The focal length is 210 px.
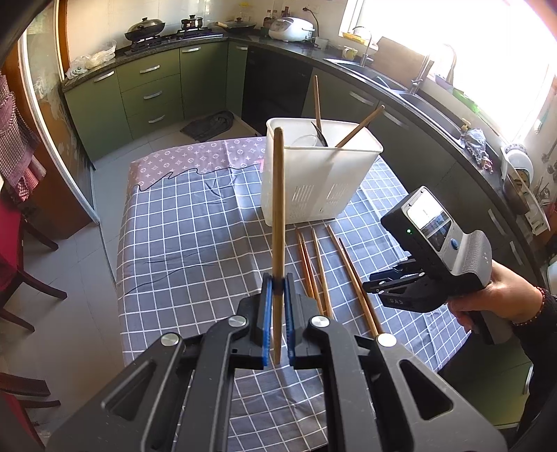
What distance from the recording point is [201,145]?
426 mm

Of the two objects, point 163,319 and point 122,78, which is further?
point 122,78

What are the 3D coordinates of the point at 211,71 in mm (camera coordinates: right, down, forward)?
(-519, -1239, 1305)

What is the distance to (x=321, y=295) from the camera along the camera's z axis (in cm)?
29.0

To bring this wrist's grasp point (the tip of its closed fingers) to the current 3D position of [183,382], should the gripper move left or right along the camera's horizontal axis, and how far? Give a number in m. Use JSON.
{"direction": "left", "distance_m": 0.034}

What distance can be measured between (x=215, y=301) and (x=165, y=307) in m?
0.07

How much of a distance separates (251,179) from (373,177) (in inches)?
10.98

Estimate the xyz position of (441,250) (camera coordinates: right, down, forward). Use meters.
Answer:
(0.147, 0.020, 0.149)

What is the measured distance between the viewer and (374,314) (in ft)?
0.92

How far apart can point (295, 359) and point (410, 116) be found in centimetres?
91.5

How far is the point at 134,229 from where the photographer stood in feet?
0.97

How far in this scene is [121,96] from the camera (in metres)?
0.98

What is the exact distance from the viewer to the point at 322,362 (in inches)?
2.62

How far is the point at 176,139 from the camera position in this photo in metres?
1.51

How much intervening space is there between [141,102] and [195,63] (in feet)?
1.61

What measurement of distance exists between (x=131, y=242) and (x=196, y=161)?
0.21 meters

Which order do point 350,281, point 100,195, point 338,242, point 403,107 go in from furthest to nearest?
point 100,195
point 403,107
point 338,242
point 350,281

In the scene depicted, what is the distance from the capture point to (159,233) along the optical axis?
0.993ft

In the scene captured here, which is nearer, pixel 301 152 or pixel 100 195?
pixel 301 152

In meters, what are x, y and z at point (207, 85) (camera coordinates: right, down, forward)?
(-0.566, -1.162, 1.398)

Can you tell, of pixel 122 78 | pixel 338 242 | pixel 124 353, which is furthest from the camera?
pixel 122 78

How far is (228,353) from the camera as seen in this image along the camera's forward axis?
63 mm

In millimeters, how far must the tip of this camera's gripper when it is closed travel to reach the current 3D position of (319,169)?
161

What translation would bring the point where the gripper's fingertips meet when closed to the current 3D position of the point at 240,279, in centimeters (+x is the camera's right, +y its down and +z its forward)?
(-4.9, 3.6, 15.5)

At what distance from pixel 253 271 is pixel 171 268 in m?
0.12

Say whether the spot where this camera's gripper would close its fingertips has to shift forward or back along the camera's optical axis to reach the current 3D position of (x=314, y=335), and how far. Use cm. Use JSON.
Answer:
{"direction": "back", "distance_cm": 5.6}

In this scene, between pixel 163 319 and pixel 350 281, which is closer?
pixel 163 319
